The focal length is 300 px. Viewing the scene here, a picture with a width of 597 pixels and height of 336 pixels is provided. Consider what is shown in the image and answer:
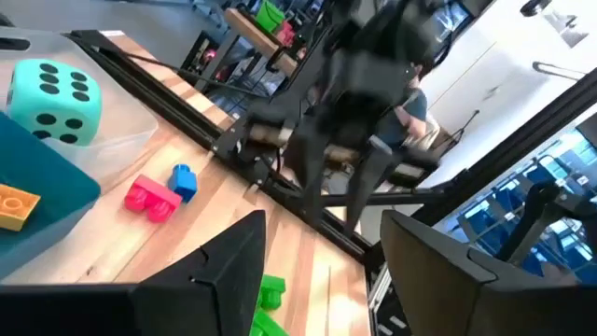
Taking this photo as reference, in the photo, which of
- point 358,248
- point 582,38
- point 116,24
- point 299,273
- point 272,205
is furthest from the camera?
point 582,38

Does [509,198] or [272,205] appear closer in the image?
[272,205]

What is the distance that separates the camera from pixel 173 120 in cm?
58.2

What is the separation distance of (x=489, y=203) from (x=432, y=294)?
15.323 ft

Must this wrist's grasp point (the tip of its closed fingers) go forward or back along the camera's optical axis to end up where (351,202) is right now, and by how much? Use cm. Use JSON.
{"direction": "forward", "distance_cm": 15.4}

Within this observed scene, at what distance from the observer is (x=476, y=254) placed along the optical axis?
0.234 feet

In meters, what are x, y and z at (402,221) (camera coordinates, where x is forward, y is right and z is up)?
(0.094, 0.032, -0.016)

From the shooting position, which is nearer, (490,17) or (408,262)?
(408,262)

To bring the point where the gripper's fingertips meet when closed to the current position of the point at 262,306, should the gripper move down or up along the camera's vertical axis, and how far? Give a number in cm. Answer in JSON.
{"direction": "down", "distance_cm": 16.6}

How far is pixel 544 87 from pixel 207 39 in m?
3.876

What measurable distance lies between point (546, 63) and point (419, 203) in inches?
166.51

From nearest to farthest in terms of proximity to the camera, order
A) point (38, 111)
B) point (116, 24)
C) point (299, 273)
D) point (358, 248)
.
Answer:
point (38, 111)
point (299, 273)
point (358, 248)
point (116, 24)

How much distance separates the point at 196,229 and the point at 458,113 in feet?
14.452

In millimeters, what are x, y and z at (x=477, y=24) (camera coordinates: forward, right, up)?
(3791, 2242, 1854)

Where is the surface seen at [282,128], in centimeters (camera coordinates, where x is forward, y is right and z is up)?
(27.1, -1.6, 3.8)

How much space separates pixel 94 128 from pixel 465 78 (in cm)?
448.5

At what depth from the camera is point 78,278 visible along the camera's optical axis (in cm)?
30.1

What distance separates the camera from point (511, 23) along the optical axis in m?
3.628

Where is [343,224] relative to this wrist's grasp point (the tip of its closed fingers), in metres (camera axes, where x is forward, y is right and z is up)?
(0.595, 0.091, -0.106)

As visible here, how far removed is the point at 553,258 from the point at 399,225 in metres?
5.214

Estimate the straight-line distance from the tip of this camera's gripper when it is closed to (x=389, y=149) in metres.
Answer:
0.195

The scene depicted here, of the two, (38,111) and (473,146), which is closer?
(38,111)

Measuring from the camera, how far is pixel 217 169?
1.895 ft

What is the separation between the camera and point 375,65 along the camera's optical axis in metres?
0.244

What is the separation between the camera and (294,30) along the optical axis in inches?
72.24

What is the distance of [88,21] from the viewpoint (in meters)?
2.268

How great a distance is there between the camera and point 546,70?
3497 mm
